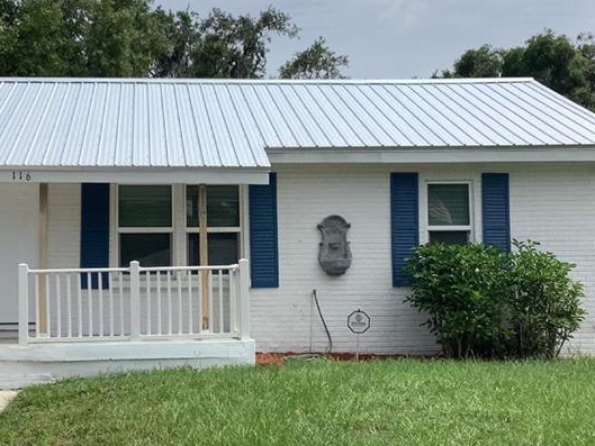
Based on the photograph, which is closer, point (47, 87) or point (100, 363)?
point (100, 363)

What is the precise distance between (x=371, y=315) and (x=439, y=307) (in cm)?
110

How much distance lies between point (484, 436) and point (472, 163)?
6.53m

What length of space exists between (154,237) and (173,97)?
314 centimetres

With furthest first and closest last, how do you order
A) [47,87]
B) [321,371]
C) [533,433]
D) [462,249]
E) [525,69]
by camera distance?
[525,69], [47,87], [462,249], [321,371], [533,433]

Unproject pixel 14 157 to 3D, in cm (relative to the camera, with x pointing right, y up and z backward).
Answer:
(-357, 82, -1002)

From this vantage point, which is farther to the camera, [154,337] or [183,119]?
[183,119]

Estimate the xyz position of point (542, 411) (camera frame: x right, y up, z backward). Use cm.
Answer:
(190, -148, -673)

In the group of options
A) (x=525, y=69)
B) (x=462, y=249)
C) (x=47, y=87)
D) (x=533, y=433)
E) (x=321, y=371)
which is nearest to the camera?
(x=533, y=433)

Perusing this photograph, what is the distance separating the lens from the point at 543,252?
39.1 feet

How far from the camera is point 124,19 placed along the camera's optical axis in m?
26.8

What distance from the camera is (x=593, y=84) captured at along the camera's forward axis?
3293 cm

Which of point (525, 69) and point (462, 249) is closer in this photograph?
point (462, 249)

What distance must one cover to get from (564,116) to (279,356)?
5.93 m

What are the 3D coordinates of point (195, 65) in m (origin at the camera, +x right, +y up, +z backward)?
(-4.47, 6.87, -35.36)

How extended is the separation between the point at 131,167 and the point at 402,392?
4555mm

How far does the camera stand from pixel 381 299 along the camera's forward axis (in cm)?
1174

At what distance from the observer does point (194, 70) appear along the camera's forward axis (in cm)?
3529

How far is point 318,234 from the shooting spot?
11.7m

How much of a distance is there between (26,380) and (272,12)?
2873 cm

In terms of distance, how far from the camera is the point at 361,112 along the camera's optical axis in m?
13.0

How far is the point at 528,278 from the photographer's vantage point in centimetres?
1082

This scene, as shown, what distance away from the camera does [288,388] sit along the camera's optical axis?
25.4 ft
